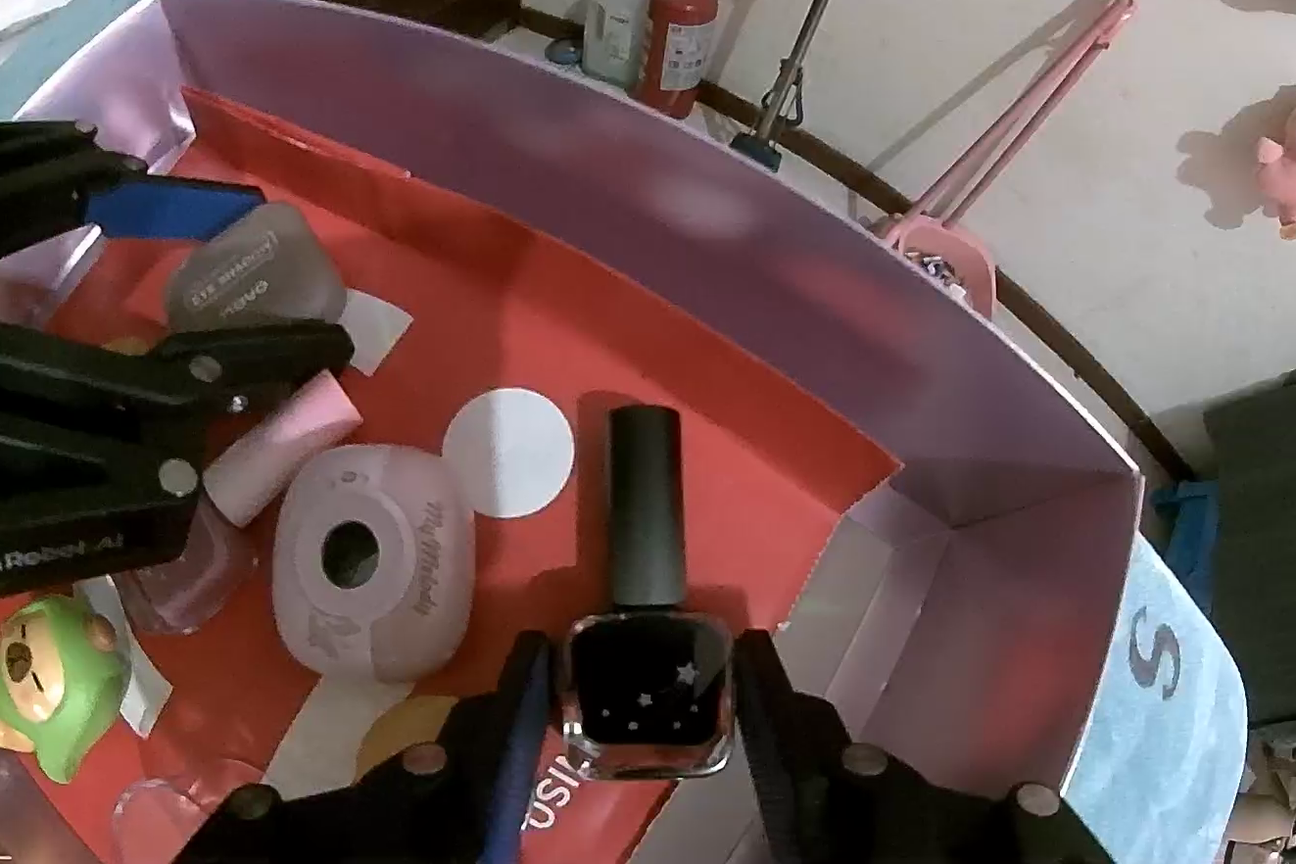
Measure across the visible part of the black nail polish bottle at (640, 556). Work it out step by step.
True span ≈ 7.6 cm
Opposite edges: (635, 404), (649, 779)
Span in pixels = √((649 - 635)² + (779 - 404)²) = 375 px
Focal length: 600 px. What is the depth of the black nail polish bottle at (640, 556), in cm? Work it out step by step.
Depth = focal length · true span / span in pixels = 600 · 7.6 / 375 = 12.2 cm
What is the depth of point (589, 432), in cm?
14.1
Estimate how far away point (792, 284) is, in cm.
10.8
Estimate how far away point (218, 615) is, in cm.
12.3
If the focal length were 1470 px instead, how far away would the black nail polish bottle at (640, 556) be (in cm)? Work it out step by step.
Depth = focal length · true span / span in pixels = 1470 · 7.6 / 375 = 29.8 cm
